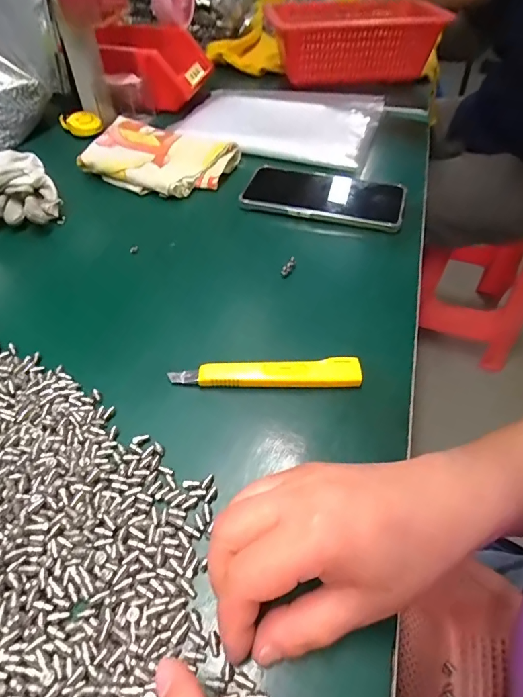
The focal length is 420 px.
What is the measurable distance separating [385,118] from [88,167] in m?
0.404

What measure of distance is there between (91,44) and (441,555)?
2.080 feet

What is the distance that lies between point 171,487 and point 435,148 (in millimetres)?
1141

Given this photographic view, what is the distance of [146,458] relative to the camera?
10.22 inches

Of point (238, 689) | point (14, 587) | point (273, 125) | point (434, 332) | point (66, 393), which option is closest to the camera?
point (238, 689)

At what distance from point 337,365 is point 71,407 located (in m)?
0.184

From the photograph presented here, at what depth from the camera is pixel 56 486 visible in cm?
24.0

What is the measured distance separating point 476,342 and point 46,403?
3.961ft

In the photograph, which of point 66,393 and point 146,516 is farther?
point 66,393

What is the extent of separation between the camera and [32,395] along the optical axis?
0.286 meters

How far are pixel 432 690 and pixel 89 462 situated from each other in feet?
1.167

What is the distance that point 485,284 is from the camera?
1462 mm

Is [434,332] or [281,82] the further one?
[434,332]

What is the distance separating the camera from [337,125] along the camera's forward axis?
0.531 meters

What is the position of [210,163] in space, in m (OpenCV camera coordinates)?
(-0.058, -0.212, 0.481)

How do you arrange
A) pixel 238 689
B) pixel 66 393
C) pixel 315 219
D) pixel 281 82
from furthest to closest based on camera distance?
1. pixel 281 82
2. pixel 315 219
3. pixel 66 393
4. pixel 238 689

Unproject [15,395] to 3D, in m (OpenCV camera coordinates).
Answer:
(-0.168, 0.032, 0.288)

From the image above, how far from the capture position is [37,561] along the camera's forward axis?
0.221 metres

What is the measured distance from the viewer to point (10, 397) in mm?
286

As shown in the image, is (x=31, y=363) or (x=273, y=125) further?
(x=273, y=125)

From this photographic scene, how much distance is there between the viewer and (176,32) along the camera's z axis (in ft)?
2.065

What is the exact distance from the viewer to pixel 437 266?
3.435 feet

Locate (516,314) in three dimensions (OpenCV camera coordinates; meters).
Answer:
(0.692, -0.092, 1.138)
